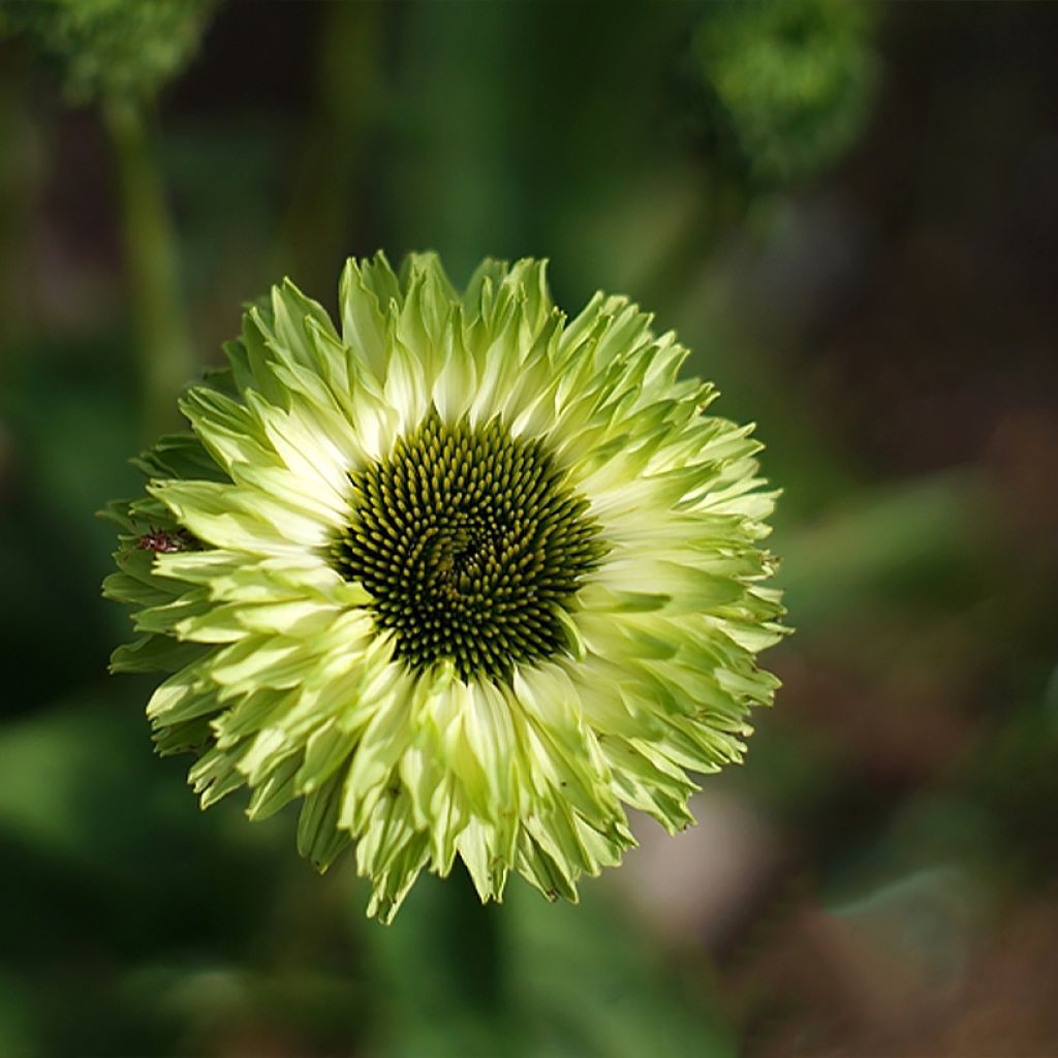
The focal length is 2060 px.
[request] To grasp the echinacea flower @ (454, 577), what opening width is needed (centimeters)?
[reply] Roughly 7.0cm.
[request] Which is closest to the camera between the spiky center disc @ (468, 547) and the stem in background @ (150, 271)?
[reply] the spiky center disc
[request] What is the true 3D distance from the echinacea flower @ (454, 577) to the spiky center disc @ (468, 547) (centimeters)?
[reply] The distance is about 0.4cm.
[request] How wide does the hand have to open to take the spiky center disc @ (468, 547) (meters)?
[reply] 0.029m wide.
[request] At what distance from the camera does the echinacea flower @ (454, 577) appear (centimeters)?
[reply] Approximately 23.0cm.
